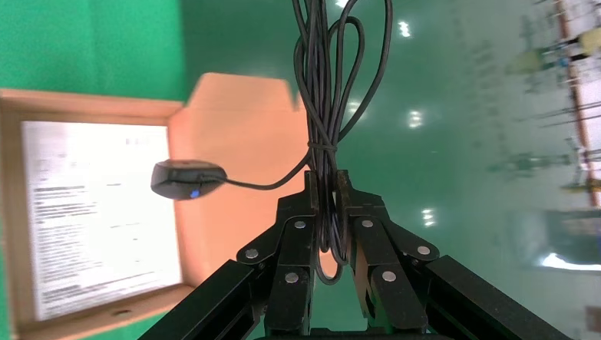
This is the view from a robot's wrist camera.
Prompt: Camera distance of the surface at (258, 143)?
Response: The depth is 488 mm.

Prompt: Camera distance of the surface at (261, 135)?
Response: The depth is 494 mm.

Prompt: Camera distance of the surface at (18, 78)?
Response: The depth is 362 mm.

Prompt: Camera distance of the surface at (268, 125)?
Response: The depth is 504 mm.

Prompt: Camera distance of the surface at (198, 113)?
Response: The depth is 433 mm.

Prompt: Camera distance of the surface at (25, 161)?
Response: The depth is 353 mm.

